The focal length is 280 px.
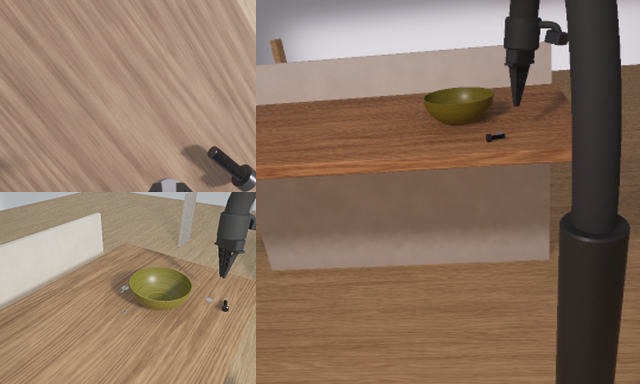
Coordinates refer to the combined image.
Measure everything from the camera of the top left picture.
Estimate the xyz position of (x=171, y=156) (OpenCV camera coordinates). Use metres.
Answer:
(0.033, 0.045, 0.207)

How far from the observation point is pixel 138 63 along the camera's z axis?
191mm

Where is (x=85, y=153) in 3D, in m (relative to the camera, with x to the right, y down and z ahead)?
(-0.030, 0.042, 0.203)

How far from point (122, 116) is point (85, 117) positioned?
2.6 centimetres

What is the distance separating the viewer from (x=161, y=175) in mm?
210

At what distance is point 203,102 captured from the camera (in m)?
0.20

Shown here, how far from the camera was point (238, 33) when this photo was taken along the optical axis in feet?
0.62

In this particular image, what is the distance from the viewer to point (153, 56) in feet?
0.62

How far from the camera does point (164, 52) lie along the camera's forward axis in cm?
19.0

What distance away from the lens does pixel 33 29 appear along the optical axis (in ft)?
0.60

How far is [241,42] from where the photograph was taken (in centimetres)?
19.1
